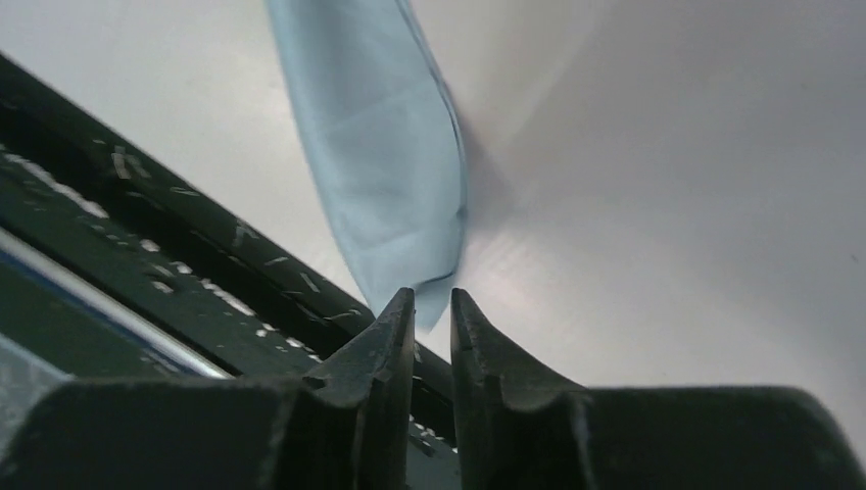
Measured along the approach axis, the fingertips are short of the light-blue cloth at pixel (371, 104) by 6 cm.
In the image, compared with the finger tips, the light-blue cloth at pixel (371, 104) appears higher.
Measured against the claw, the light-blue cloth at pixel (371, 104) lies left.
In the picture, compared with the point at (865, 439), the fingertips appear higher.
